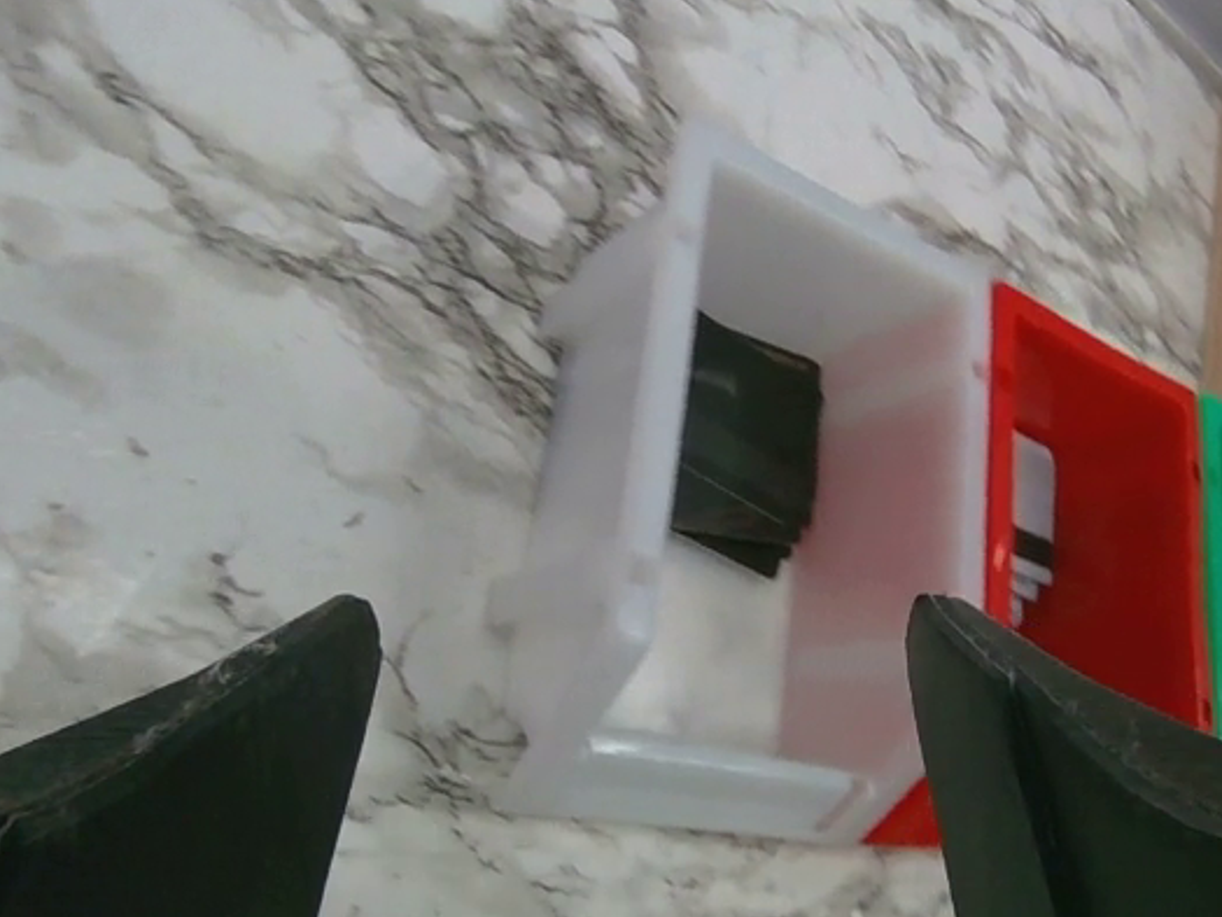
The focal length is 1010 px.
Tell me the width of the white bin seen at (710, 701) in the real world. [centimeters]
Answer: 13.0 cm
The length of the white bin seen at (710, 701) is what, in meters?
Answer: 0.185 m
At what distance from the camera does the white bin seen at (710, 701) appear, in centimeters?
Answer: 32.9 cm
